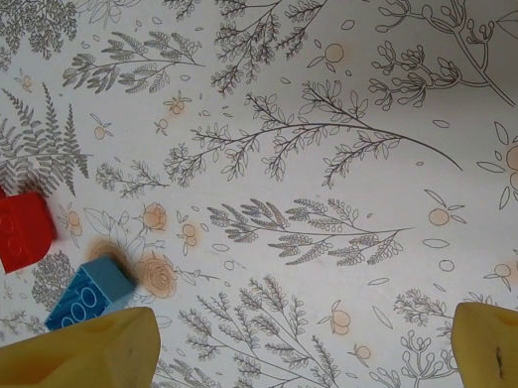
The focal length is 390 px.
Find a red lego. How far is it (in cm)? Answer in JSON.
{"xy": [16, 224], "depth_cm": 25.4}
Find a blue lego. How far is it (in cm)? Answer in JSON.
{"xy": [100, 290], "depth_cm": 23.1}
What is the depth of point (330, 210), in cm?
19.4
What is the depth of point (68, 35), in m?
0.244
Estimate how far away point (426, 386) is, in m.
0.188
